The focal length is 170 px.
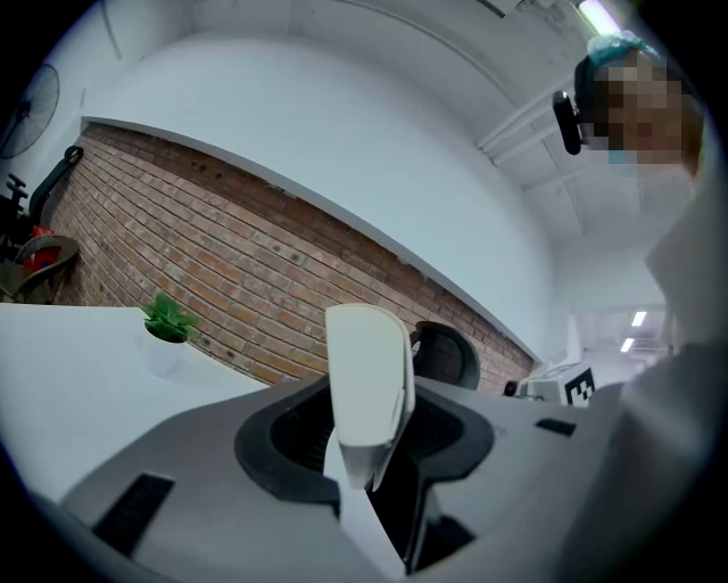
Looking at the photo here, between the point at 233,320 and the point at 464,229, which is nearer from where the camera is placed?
the point at 233,320

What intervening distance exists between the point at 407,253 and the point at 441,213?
0.332m

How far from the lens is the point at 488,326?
3.616ft

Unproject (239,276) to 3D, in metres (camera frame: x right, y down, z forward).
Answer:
(-0.499, -0.057, 0.599)

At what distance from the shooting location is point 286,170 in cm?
55.9

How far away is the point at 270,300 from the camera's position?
0.635 metres

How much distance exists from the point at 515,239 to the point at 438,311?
1.023 m

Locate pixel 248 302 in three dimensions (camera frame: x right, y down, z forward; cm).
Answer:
(-45.7, 4.7, 60.4)

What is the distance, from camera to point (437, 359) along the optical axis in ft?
1.441

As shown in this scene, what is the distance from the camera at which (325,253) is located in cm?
73.0

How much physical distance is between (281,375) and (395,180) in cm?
100.4

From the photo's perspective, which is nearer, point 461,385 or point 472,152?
point 461,385

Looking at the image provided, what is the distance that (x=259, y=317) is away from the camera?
61.5 cm

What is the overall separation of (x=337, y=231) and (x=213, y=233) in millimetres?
545

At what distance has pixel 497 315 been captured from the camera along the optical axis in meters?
0.942

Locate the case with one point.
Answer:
[370, 370]

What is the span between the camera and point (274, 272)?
2.131 feet

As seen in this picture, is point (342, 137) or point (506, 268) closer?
point (342, 137)
